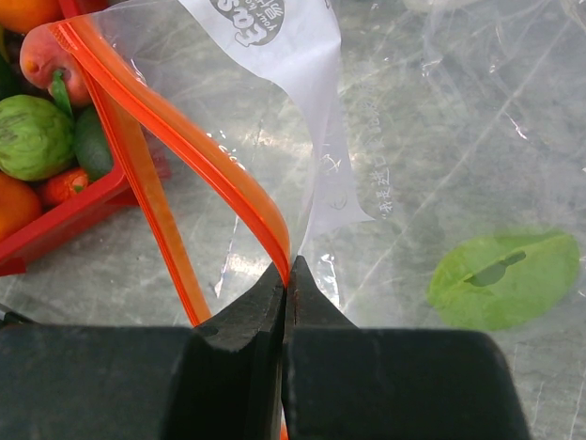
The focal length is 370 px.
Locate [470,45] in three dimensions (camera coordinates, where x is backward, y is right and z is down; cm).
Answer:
(-26.9, 13.2, -13.0)

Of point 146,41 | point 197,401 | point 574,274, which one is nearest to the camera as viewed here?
point 197,401

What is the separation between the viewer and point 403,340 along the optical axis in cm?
3.3

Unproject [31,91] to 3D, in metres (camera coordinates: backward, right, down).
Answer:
(-0.359, -0.252, -0.124)

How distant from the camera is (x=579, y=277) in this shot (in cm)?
24.4

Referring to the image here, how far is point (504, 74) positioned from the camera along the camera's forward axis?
0.26 m

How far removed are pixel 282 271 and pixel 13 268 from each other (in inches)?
15.86

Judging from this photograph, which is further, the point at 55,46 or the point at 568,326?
the point at 55,46

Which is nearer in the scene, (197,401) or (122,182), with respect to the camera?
(197,401)

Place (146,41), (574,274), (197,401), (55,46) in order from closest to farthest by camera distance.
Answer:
(197,401) < (574,274) < (55,46) < (146,41)

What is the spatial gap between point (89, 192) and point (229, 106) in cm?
13.9

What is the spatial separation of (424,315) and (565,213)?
0.12m

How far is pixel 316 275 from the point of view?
1.014 ft

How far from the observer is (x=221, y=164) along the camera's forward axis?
10.8cm

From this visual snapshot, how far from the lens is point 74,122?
0.34 meters

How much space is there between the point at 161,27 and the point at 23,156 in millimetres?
176

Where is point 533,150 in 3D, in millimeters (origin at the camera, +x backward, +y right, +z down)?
(-254, 171, -49)

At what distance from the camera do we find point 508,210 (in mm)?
259

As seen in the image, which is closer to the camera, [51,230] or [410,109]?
[410,109]

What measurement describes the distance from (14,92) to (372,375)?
0.44 metres

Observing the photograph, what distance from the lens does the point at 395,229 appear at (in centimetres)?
28.7

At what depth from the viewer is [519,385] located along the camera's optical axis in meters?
0.26

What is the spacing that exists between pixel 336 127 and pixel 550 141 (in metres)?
0.15
